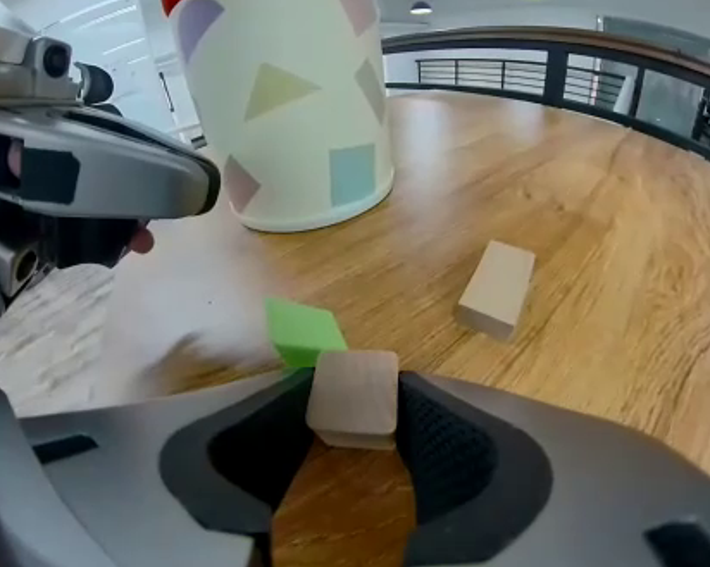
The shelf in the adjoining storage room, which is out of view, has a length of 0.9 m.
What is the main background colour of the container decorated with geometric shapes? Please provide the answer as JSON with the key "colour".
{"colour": "white"}
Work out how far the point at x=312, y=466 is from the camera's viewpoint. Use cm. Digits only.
10.0
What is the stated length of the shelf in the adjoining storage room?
0.9 m
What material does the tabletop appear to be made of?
The tabletop appears to be made of wood or a wood-effect material.
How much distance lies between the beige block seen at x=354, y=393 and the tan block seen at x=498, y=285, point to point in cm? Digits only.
9.6
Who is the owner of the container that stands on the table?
The photo cannot show this.
